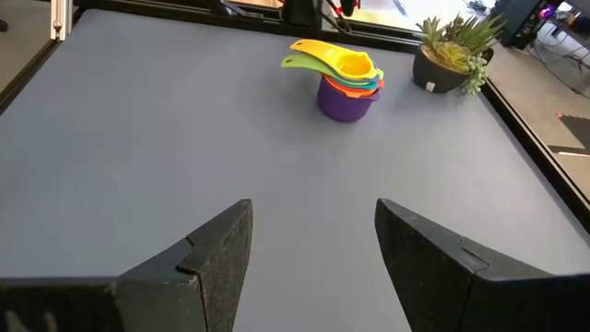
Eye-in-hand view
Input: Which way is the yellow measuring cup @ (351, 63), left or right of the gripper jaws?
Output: right
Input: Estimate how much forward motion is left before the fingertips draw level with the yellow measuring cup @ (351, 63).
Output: 33.8 centimeters
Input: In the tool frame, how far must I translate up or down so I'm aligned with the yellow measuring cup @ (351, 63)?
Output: 4.4 centimeters up
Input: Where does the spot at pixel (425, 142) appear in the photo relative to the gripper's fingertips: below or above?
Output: above
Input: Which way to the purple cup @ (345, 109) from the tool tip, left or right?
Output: right
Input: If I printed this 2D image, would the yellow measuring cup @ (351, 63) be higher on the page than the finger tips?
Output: yes
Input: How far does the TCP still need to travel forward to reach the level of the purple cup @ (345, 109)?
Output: 31.8 centimeters
